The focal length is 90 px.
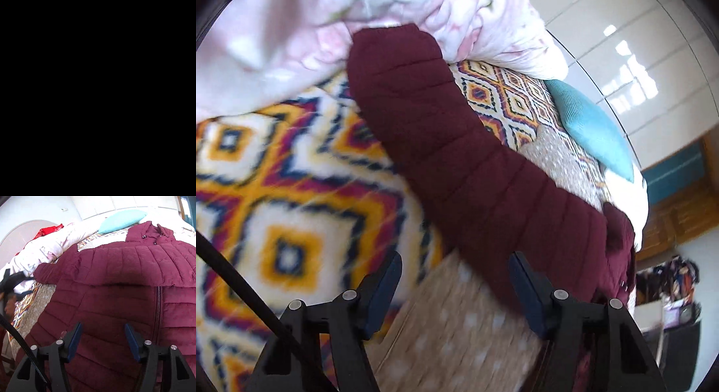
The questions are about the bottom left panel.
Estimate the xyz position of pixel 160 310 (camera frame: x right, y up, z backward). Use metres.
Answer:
(0.099, -0.026, -0.123)

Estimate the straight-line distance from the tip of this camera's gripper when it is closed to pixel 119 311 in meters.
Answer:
0.04

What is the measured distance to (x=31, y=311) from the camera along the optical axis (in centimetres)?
30.0

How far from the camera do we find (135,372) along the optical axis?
8.0 centimetres

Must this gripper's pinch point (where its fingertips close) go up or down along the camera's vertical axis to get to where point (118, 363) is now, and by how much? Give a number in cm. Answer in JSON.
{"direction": "down", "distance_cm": 4.9}

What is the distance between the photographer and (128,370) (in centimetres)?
8.5

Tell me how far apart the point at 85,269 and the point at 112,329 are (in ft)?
0.53

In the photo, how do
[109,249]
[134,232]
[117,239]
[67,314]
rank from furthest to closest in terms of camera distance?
[117,239] → [134,232] → [109,249] → [67,314]

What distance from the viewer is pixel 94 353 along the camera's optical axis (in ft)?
0.39

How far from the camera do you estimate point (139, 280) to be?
164 mm

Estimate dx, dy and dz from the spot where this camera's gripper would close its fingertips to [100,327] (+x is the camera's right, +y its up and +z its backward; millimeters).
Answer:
(-4, -10, -20)

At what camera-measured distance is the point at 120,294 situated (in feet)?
0.57

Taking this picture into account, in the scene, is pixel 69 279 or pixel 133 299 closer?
pixel 133 299

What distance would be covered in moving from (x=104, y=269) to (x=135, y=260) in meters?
0.07

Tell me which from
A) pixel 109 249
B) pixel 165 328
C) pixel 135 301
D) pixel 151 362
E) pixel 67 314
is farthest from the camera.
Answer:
pixel 109 249

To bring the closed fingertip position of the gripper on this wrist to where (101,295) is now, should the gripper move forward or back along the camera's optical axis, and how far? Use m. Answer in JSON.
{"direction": "forward", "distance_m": 0.063}

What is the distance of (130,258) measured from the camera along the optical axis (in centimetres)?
18.9

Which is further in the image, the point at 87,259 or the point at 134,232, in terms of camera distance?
the point at 134,232

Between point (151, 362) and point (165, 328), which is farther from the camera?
point (165, 328)

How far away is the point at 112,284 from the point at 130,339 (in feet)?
0.42

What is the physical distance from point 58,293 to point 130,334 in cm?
22.2

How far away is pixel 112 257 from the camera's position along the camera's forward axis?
0.706 feet

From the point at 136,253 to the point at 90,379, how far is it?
265 millimetres

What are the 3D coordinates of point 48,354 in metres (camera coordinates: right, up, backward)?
(-0.045, -0.052, -0.060)

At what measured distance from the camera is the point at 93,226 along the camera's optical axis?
763mm

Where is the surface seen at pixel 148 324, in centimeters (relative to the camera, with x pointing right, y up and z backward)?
(7.5, -4.5, -11.9)

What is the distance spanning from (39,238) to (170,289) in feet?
2.60
